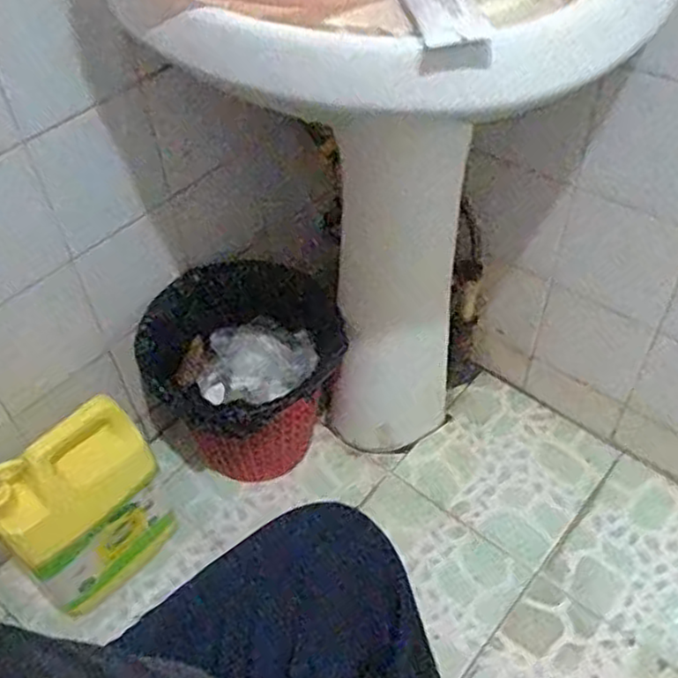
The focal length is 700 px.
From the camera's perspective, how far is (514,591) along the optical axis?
36.13 inches

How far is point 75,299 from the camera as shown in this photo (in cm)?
87.0

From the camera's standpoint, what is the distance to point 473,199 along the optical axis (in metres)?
0.961

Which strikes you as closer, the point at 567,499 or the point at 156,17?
the point at 156,17

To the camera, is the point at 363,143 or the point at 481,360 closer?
the point at 363,143

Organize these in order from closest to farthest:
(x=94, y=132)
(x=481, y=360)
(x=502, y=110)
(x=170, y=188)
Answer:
(x=502, y=110)
(x=94, y=132)
(x=170, y=188)
(x=481, y=360)

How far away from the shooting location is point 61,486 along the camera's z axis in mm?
781

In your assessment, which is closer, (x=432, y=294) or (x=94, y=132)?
(x=94, y=132)

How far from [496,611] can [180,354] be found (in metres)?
0.550

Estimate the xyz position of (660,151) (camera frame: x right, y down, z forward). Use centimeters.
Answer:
(34.4, -19.8, 77.4)

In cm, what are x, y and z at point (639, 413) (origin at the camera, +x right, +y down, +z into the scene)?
(42.4, 10.6, 99.2)

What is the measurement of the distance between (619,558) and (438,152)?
22.89 inches

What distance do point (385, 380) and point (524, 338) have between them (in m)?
0.226

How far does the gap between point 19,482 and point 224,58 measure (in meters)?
0.497

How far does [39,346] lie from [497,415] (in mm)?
676

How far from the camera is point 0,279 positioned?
78.6 centimetres

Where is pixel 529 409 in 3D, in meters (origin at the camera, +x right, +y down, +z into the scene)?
(0.299, 0.113, 1.103)

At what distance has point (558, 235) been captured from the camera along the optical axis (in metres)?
0.934

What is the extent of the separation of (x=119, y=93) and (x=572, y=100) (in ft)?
1.676

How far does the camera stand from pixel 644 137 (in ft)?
2.544

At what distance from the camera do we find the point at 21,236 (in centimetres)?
78.8

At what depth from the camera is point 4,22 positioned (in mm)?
702

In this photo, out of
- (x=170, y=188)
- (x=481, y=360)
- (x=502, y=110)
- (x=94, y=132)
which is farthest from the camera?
(x=481, y=360)
